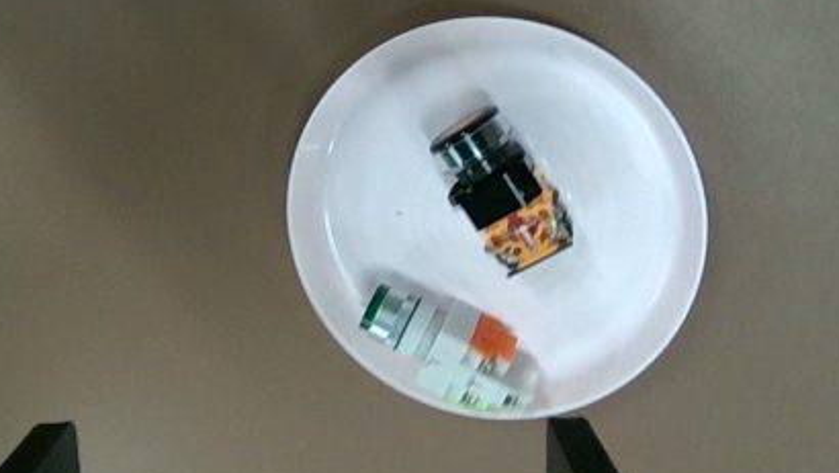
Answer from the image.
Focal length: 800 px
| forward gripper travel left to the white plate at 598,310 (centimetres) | 18.7 |
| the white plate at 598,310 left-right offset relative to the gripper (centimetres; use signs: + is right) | +11.7 |
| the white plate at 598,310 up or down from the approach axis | down |
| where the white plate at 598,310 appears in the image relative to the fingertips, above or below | above |
